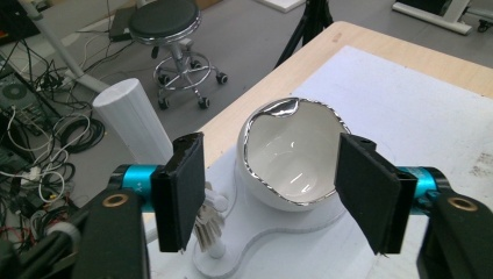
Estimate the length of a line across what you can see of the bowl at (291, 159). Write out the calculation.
Actual size: about 12.7 cm
Edges: (277, 208), (300, 99)
Size in pixels = sqrt((300 - 277)^2 + (208 - 99)^2) = 111 px
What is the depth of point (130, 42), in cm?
182.0
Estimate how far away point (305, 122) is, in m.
0.322
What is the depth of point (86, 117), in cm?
135.7
